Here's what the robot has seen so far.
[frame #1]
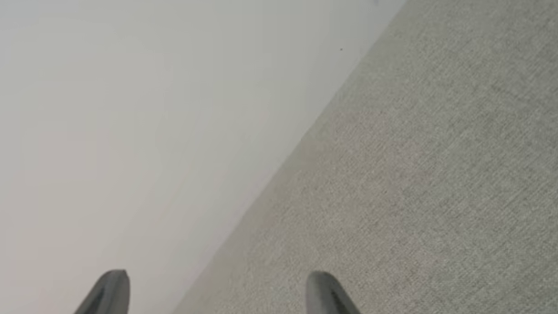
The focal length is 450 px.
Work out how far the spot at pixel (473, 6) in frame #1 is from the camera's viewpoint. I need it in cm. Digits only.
29.1
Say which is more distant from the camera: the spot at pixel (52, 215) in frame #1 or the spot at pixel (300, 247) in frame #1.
spot at pixel (52, 215) in frame #1
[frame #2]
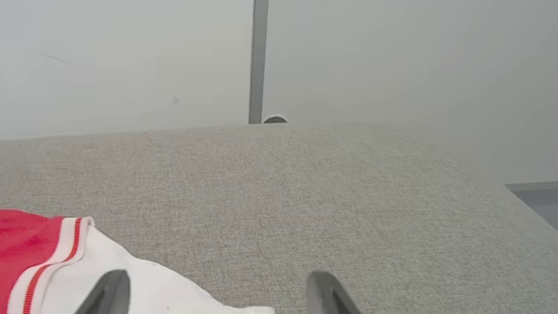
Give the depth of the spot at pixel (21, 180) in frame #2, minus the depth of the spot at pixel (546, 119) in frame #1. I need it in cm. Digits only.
10.4
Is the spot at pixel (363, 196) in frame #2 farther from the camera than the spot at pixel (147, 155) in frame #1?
no
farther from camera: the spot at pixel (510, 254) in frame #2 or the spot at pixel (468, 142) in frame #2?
spot at pixel (468, 142) in frame #2
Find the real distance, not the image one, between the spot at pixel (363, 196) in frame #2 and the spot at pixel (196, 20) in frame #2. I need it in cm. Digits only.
33.2
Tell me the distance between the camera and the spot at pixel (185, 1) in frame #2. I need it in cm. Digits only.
53.7
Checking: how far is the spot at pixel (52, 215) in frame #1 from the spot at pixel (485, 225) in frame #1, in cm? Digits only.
58.7
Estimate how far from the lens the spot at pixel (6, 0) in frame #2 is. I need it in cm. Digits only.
47.9
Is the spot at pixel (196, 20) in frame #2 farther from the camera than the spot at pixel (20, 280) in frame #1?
no
